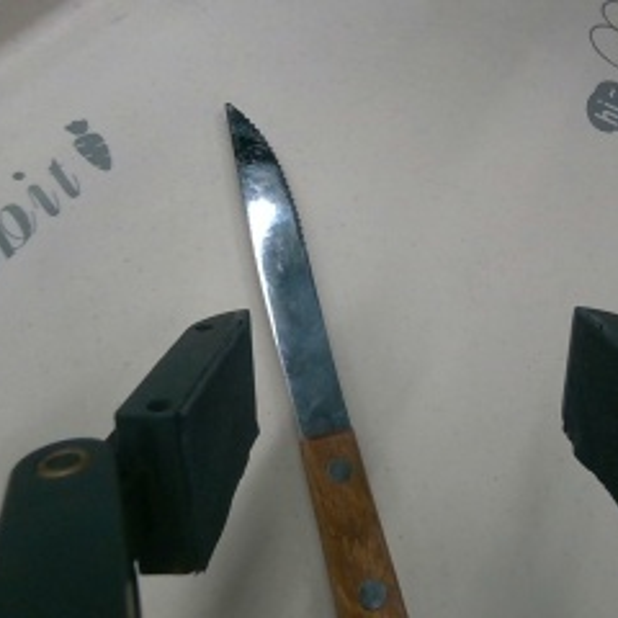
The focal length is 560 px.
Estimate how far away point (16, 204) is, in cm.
14.8
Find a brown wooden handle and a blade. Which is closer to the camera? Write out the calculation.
Brown wooden handle: pixel (366, 590), depth ≈ 12.4 cm
Blade: pixel (287, 279), depth ≈ 15.6 cm
Compare the depths: 12.4 < 15.6
Answer: brown wooden handle
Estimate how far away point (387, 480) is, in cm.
14.2
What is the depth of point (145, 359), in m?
0.139
